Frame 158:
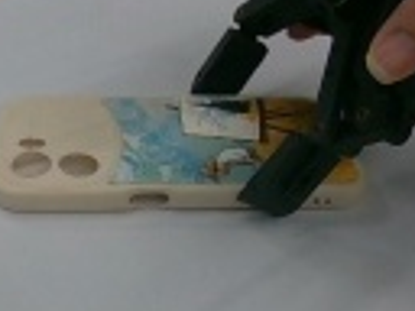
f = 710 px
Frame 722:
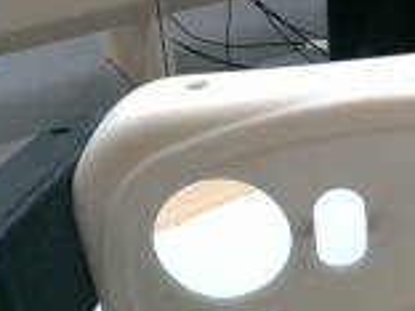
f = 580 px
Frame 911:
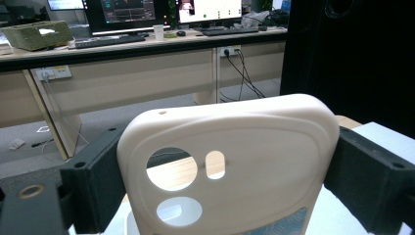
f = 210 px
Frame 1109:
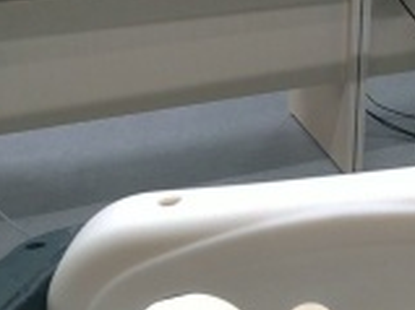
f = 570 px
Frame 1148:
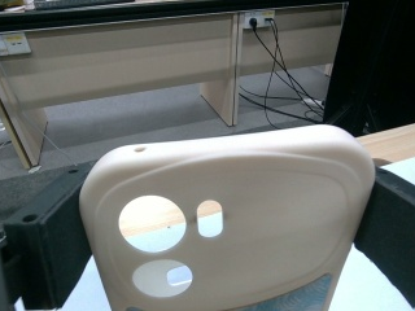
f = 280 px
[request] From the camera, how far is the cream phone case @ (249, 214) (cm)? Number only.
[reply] 7.9
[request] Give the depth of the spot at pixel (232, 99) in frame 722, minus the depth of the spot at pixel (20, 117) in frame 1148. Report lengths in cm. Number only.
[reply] -137.9
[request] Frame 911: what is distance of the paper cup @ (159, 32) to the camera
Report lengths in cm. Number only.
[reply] 147.9
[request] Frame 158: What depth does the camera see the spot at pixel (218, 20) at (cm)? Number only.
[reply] 48.0
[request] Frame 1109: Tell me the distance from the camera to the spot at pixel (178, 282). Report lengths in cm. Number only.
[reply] 7.2
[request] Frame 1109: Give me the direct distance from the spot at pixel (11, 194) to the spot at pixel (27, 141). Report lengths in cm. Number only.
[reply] 39.7
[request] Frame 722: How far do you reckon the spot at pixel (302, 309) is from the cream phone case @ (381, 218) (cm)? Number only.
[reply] 1.9
